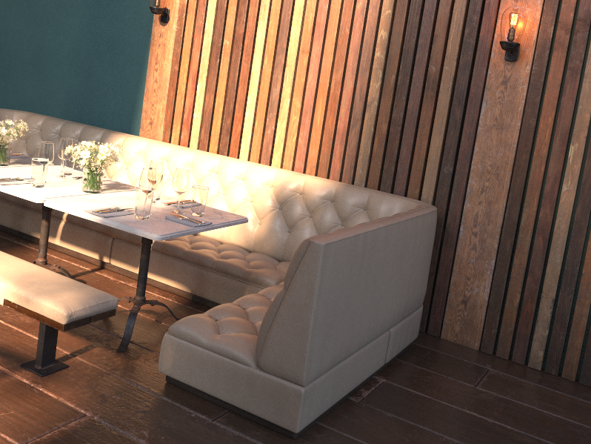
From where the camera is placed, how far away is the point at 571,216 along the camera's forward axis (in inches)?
150

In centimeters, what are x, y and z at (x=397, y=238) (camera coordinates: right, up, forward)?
(52, -8, 336)

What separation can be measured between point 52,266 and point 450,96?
2687mm

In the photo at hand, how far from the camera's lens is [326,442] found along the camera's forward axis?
2.87m

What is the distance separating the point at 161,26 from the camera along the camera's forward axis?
516 cm

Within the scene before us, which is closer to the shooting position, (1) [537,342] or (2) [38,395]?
(2) [38,395]

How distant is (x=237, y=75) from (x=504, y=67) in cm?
196

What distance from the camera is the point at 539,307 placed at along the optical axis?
12.9 ft

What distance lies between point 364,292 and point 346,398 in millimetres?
546

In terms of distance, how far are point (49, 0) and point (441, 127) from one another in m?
3.87

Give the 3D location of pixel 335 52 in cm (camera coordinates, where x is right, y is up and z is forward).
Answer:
(27, 117, 444)

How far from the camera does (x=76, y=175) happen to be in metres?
4.26

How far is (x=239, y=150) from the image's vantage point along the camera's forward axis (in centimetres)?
492

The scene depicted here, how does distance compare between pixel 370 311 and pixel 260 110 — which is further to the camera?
pixel 260 110

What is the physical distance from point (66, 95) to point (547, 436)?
15.4ft

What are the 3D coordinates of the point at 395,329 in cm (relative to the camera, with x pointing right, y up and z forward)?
(55, -58, 364)

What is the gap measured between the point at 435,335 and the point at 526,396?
0.79 m

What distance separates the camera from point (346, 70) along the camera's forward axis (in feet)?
14.4

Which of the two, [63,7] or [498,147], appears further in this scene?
[63,7]

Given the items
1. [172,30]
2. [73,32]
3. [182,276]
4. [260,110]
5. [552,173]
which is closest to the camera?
[552,173]

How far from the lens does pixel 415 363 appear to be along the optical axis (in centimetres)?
383

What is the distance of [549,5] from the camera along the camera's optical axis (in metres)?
3.70

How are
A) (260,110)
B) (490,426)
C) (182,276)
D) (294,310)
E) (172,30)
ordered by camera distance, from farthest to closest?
(172,30) > (260,110) > (182,276) > (490,426) > (294,310)
